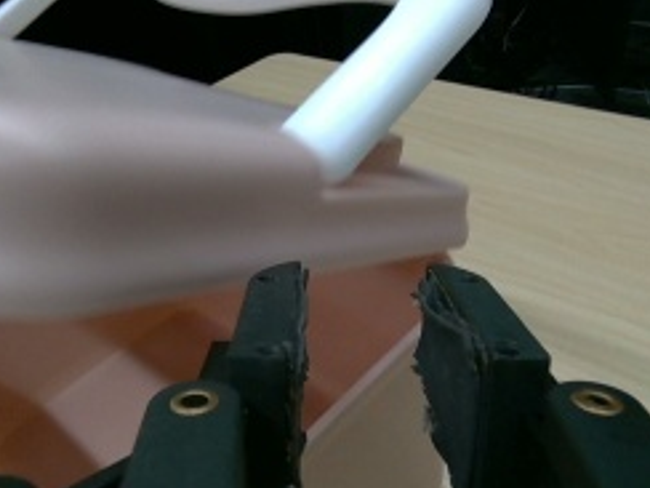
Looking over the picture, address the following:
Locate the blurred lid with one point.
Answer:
(17, 182)

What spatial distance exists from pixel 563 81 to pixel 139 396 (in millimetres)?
1909

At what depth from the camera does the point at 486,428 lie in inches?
2.84

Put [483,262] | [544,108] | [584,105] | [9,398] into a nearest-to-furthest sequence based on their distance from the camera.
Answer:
1. [9,398]
2. [483,262]
3. [544,108]
4. [584,105]

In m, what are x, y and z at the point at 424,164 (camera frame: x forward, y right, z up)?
(0.480, 0.082, 0.065)

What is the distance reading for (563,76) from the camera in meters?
1.923

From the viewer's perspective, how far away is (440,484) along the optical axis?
24.5cm

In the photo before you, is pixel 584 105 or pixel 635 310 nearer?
pixel 635 310

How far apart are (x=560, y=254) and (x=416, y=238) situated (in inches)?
9.04

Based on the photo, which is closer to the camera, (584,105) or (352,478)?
(352,478)

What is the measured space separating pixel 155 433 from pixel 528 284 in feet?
1.069

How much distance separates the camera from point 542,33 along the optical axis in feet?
6.258

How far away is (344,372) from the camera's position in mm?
286

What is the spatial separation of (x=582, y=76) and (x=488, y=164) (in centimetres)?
164.0

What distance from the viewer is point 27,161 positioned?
0.105 meters

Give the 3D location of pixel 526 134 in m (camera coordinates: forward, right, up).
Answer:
(0.494, 0.169, 0.091)

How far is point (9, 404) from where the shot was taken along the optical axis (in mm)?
297

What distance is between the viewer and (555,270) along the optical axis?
1.181 ft
